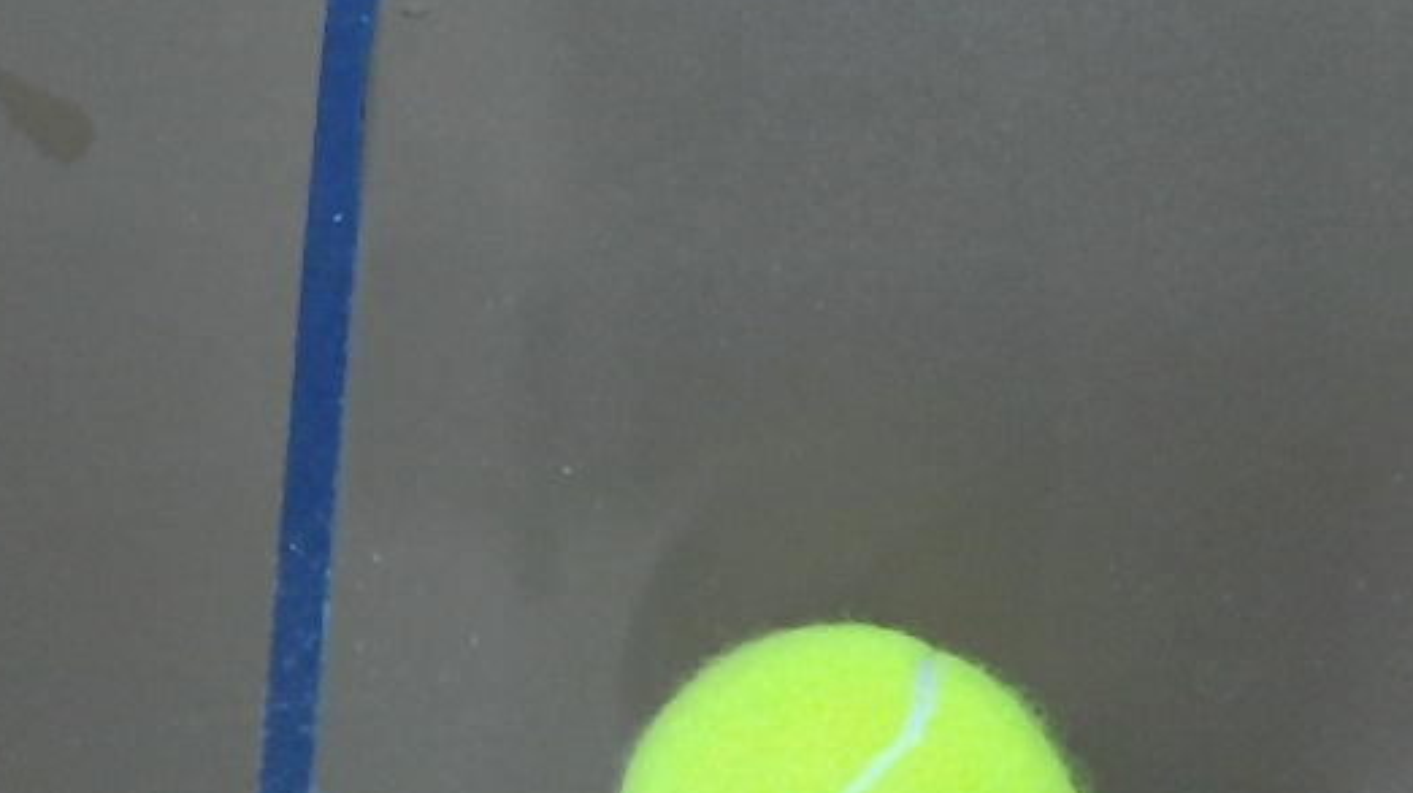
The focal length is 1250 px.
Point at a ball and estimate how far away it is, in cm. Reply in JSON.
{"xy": [829, 748], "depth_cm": 15.8}
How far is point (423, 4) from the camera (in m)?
0.224
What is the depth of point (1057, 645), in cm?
20.8
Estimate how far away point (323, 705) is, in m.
0.224
